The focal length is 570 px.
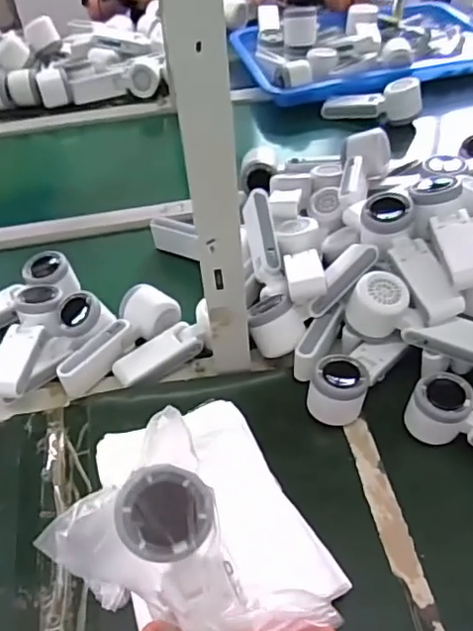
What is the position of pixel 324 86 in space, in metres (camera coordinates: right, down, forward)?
(0.157, -0.384, 1.126)

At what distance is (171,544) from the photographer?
0.310m

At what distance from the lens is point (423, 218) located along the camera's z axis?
0.655m

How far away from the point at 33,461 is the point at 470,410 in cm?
45.1

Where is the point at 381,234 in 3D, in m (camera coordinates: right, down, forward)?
(0.162, -0.080, 0.667)

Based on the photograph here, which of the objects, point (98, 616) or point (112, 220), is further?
point (112, 220)

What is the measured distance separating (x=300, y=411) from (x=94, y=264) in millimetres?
459

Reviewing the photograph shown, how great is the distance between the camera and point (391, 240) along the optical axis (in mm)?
659

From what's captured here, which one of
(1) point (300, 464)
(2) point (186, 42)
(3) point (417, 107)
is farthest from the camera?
(3) point (417, 107)

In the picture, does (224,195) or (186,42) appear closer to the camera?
(186,42)

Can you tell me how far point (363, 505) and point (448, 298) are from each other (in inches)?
9.00

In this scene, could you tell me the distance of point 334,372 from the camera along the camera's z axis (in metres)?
0.579

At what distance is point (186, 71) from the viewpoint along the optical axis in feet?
1.460

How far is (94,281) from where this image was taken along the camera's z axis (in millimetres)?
926

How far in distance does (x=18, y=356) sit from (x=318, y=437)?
1.136 feet

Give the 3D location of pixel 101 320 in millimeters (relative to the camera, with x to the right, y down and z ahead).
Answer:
(-158, 14, 683)

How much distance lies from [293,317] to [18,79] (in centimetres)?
80.2

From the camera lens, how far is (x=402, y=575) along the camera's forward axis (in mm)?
471

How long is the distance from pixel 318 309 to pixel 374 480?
20.4 centimetres

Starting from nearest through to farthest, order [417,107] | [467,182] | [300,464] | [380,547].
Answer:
[380,547] → [300,464] → [467,182] → [417,107]

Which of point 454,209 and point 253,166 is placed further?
point 253,166

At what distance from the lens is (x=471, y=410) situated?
1.805ft

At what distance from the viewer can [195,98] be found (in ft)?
1.505
